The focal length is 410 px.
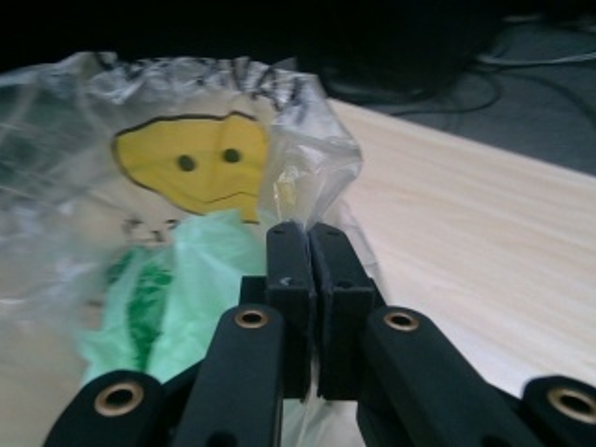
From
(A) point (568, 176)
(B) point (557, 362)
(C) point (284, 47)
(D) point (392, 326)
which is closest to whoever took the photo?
(D) point (392, 326)

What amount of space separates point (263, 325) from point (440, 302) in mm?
264

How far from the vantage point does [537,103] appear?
1444 mm

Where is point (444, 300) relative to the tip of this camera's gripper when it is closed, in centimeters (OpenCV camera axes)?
(10.8, 5.0, 19.4)

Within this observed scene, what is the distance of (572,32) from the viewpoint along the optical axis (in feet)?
5.63

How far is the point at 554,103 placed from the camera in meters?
1.44

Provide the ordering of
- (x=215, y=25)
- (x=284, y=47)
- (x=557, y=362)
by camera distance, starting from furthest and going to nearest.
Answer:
1. (x=284, y=47)
2. (x=215, y=25)
3. (x=557, y=362)

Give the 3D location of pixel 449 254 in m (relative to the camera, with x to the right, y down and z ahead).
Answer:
(0.119, 0.024, 0.333)

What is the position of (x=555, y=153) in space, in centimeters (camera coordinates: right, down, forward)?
(75.9, -20.7, 126.4)

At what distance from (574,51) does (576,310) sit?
1.74 meters

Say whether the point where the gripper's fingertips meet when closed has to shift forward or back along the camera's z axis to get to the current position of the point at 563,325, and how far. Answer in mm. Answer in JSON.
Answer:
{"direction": "forward", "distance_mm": 175}

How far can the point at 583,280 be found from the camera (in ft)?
1.01

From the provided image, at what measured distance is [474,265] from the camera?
12.76 inches

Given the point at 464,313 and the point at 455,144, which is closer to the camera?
the point at 464,313

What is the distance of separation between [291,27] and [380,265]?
1.22m

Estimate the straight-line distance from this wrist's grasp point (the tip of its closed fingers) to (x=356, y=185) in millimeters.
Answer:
291

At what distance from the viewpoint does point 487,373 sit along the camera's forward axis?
0.27 metres

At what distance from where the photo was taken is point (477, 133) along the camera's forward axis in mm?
1356

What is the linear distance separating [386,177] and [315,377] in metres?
0.33

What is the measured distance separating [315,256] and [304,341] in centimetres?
2.1

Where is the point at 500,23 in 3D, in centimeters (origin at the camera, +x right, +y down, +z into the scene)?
(78.3, -78.2, 164.4)

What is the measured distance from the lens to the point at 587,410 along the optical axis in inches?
2.22

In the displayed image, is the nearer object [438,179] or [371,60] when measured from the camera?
[438,179]

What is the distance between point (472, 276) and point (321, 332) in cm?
27.1

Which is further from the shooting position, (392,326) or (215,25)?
(215,25)

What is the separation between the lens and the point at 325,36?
135.2 cm

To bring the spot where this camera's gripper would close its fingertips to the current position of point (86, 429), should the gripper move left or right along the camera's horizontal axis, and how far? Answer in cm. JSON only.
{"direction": "left", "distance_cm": 2.5}
